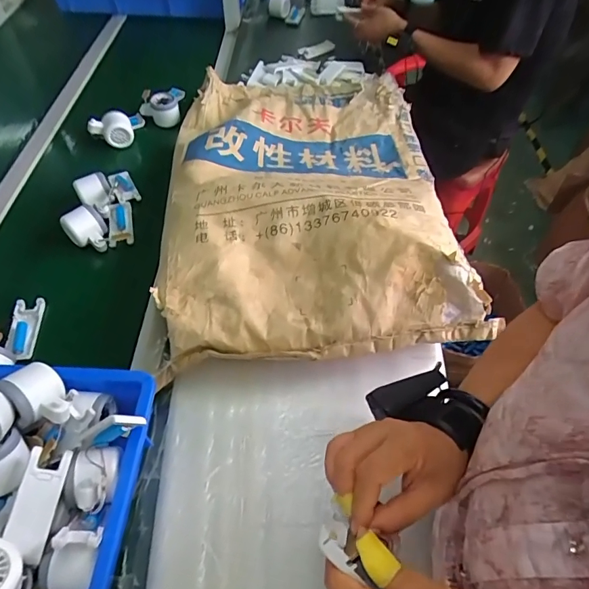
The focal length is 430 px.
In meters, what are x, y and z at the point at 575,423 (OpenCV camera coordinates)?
(0.168, 0.077, 0.257)

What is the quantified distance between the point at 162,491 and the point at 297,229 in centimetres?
38.4

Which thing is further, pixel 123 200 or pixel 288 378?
pixel 123 200

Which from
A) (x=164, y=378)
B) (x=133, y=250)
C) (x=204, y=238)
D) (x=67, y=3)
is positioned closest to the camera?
(x=164, y=378)

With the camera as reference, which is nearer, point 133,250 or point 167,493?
point 167,493

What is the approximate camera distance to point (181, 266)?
599 millimetres

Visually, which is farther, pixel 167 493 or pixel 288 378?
pixel 288 378

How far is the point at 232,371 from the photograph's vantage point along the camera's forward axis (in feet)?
1.855

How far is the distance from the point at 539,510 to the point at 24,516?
17.70 inches

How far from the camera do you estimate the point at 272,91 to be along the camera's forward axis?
97.9cm

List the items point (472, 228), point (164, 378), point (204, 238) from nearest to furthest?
point (164, 378) < point (204, 238) < point (472, 228)

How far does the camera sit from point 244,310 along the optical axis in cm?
56.7

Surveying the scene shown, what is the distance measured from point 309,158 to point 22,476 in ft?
2.232

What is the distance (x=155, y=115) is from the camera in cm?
91.6

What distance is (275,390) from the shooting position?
22.51 inches

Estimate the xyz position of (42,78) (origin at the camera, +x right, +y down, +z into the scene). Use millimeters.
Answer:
(-836, -715, 1419)

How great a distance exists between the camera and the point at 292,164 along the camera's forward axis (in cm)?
82.4

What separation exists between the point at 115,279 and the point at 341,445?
507mm

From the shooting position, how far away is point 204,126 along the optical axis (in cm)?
91.4

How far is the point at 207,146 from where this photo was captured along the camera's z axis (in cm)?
77.4

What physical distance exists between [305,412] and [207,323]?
0.174 metres

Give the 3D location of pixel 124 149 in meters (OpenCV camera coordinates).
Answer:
(-0.364, -0.310, 0.915)

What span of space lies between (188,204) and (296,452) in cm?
40.1
